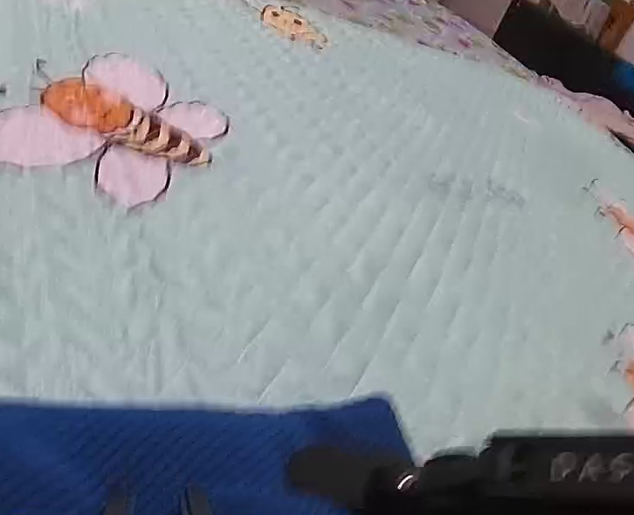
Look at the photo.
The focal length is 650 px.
is the surface at x=334, y=339 nearer to camera compared to the surface at x=533, y=55
Answer yes or no. yes
As seen in the photo, which lies farther from the camera: the surface at x=411, y=86 or the surface at x=424, y=447? The surface at x=411, y=86 is the more distant one.
Give me the direct distance from the surface at x=334, y=339 to the surface at x=424, y=447. Report lengths in mm. 63 mm or so.
Tell me if the surface at x=277, y=331 is beyond 200 mm from the camera. Answer yes or no. yes
Please estimate how far the surface at x=411, y=86 lies from the surface at x=277, y=331. Report lengths in mm. Looks like 479 mm.
Looking at this photo, what's the depth of the surface at x=543, y=403, in mm? The depth is 322 mm.
The surface at x=182, y=246: less than 600 mm from camera? Answer yes or no. yes
